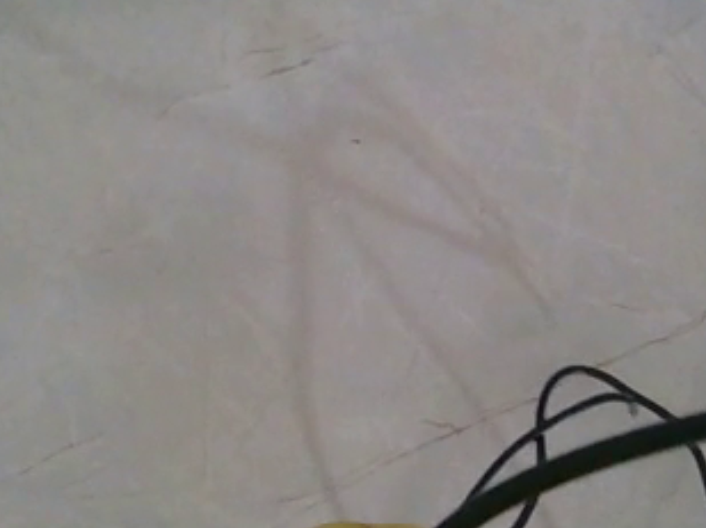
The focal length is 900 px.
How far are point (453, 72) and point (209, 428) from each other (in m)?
0.086

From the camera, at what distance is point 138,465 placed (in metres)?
0.171

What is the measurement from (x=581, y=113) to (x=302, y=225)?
6.3 centimetres

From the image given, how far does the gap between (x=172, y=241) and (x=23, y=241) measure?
27 mm

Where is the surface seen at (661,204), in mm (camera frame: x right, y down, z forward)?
(66, -13, 191)

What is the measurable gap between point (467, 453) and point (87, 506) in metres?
0.074

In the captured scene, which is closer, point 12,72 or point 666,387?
point 12,72

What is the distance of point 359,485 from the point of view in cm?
17.9

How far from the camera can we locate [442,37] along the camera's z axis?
18.1cm

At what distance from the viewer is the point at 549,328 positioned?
7.33 inches

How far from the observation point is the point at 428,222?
0.593 ft

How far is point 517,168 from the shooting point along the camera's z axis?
0.184 metres

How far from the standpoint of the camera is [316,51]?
176 millimetres

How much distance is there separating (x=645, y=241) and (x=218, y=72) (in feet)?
0.313

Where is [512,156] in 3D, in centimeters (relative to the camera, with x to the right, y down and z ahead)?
(3.3, -2.2, 18.4)

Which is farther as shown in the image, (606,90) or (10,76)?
(606,90)

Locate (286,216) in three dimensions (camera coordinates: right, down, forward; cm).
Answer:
(-1.3, -0.9, 17.5)

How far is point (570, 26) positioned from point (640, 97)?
2.2 centimetres

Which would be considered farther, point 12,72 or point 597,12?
point 597,12

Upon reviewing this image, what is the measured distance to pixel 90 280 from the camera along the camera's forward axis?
16.8cm

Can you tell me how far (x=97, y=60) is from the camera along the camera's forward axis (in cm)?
16.8
